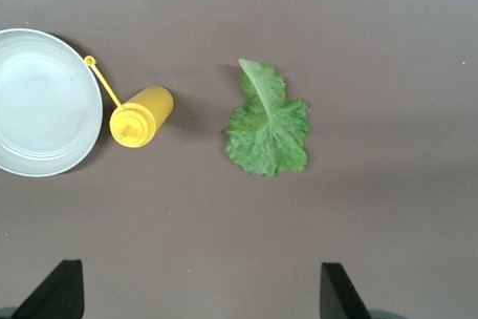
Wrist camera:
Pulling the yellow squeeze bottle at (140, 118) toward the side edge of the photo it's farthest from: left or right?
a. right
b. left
a. right
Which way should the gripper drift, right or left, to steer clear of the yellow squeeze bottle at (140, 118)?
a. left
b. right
b. right
